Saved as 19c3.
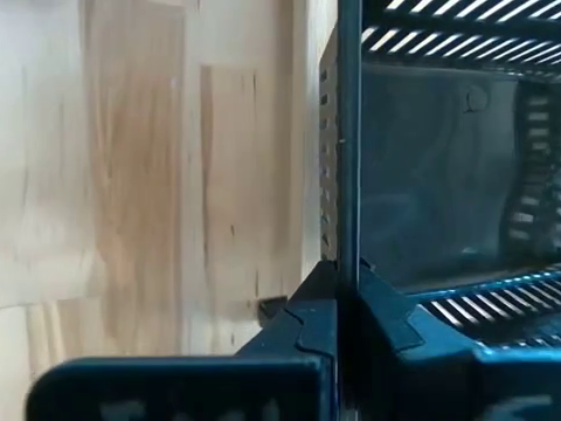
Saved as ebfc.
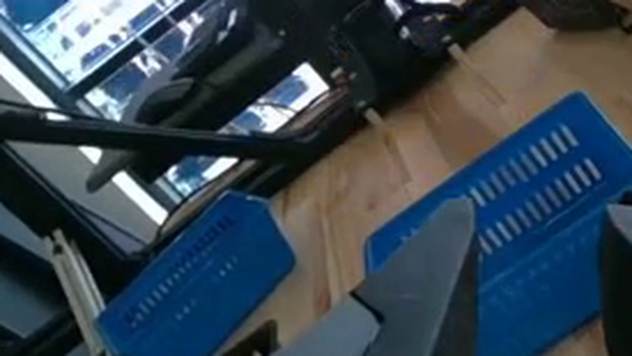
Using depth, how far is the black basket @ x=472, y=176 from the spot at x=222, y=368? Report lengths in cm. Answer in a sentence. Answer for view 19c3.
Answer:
Going straight from the black basket @ x=472, y=176 to the spot at x=222, y=368 covers 21.4cm.
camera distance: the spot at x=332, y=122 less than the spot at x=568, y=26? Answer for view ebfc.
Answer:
nope
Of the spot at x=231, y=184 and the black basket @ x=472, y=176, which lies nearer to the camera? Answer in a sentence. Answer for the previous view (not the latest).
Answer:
Of the black basket @ x=472, y=176 and the spot at x=231, y=184, the one nearer the lens is the spot at x=231, y=184.
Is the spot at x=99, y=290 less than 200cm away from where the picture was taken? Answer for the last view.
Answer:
yep
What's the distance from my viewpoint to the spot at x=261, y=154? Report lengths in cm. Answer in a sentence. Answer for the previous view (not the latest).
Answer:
The spot at x=261, y=154 is at a depth of 18.3cm.
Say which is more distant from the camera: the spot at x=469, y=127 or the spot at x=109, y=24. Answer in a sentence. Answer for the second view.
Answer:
Between the spot at x=469, y=127 and the spot at x=109, y=24, the greater distance from the camera belongs to the spot at x=109, y=24.
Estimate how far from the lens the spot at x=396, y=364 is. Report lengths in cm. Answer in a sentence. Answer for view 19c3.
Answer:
From where the picture was taken, the spot at x=396, y=364 is about 6.0cm away.
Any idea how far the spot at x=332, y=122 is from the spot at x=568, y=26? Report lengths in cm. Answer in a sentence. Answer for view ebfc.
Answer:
The distance from the spot at x=332, y=122 to the spot at x=568, y=26 is 27.9cm.
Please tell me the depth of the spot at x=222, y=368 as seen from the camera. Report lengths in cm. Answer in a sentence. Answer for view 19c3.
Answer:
From where the picture was taken, the spot at x=222, y=368 is about 3.5cm away.
